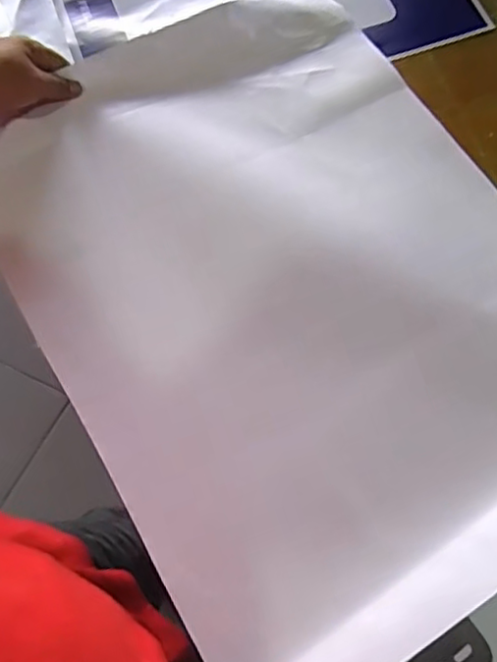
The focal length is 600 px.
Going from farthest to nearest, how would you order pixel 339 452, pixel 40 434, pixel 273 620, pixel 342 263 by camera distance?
pixel 40 434 > pixel 342 263 > pixel 339 452 > pixel 273 620

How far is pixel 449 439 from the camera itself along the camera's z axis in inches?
18.79

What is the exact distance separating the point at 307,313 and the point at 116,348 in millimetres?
165

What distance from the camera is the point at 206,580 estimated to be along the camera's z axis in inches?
17.90

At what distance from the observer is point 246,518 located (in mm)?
476

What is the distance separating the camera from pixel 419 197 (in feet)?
1.857

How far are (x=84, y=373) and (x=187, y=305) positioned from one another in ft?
0.333

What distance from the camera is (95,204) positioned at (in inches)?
22.21

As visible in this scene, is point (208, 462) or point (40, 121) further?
point (40, 121)

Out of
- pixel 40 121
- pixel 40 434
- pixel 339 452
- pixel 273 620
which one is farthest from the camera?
pixel 40 434

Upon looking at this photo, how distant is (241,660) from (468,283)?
0.359 metres

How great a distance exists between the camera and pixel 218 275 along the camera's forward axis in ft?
1.775

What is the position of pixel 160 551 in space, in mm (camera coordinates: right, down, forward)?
(-65, 169, 463)

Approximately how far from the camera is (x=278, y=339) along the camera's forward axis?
1.708ft

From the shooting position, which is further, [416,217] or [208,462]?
[416,217]

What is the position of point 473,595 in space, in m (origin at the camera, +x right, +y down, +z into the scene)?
(0.160, 0.189, 0.405)

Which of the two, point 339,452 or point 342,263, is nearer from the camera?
point 339,452

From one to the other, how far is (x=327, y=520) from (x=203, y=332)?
18.8cm

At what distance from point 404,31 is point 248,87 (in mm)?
185

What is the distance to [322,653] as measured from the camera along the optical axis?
0.420 metres

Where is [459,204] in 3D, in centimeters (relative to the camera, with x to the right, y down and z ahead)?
(20.4, -12.0, 56.3)

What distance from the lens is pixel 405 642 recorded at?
1.318ft

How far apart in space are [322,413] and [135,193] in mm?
263
